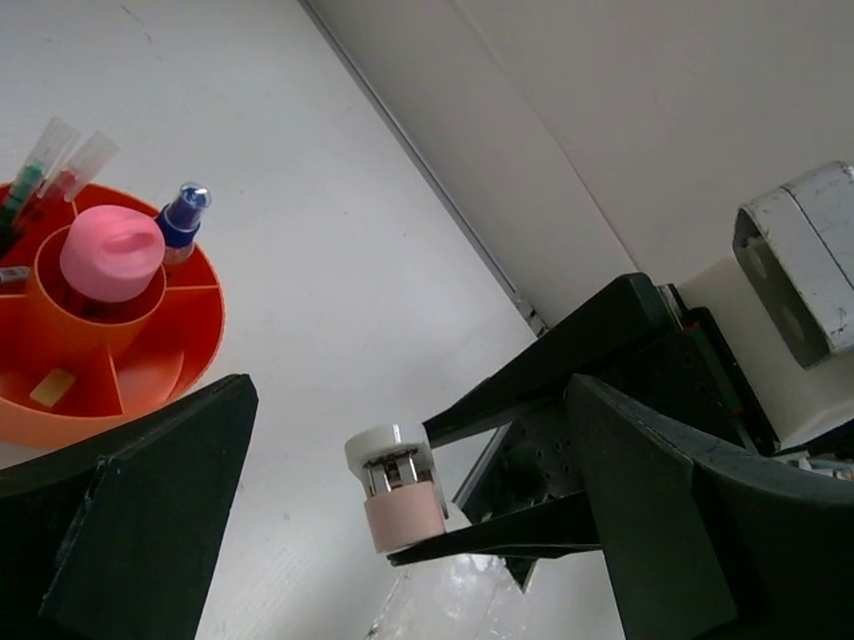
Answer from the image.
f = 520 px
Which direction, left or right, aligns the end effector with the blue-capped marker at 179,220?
left
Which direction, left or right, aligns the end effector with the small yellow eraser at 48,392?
left
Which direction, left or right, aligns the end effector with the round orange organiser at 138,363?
left
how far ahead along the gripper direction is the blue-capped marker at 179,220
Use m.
0.148m
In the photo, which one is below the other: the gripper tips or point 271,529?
point 271,529
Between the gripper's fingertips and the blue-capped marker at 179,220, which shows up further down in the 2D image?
the gripper's fingertips
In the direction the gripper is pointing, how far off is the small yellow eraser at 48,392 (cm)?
7.1cm
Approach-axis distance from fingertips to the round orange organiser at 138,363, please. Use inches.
4.9in
